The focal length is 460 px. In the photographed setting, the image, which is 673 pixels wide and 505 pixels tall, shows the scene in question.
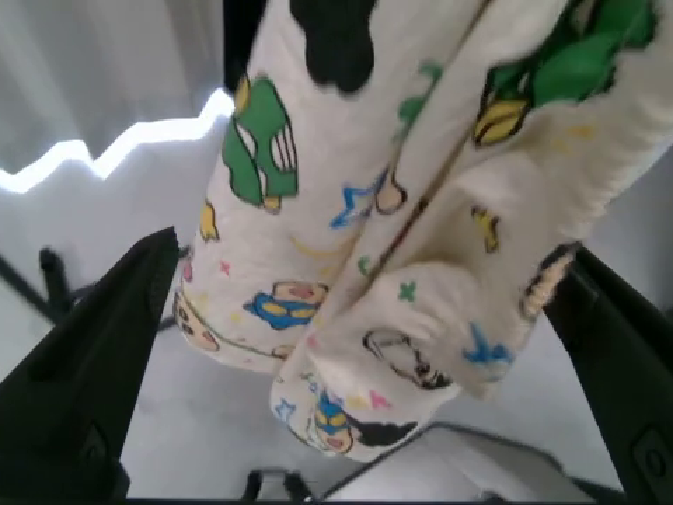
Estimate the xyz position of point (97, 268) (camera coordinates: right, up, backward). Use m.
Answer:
(-0.500, -0.034, -0.925)

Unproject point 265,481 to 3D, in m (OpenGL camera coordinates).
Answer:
(-0.115, -0.370, -0.725)

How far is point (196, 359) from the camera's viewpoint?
835 mm

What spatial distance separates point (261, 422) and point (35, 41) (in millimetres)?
893

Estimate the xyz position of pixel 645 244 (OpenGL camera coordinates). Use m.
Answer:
(0.716, 0.018, -1.083)

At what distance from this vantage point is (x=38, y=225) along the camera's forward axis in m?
0.967

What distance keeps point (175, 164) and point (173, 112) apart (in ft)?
0.571

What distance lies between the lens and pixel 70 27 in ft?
3.045

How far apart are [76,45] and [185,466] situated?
89.3 cm

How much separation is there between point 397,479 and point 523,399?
1.416ft

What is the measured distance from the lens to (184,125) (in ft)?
3.784

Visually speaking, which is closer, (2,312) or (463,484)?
(463,484)

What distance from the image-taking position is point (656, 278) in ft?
3.406

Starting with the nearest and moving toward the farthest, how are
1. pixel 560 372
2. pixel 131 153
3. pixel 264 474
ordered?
pixel 264 474 < pixel 560 372 < pixel 131 153

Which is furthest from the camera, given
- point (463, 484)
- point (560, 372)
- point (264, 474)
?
point (560, 372)

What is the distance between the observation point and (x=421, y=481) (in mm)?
539

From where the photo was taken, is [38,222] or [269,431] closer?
[269,431]

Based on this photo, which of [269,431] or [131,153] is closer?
[269,431]

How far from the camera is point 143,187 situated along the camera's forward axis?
41.15 inches

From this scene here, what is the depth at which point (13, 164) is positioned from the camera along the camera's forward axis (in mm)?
1041

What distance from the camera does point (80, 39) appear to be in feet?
3.140

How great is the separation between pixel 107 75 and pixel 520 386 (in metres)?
1.130

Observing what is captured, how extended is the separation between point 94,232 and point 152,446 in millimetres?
487
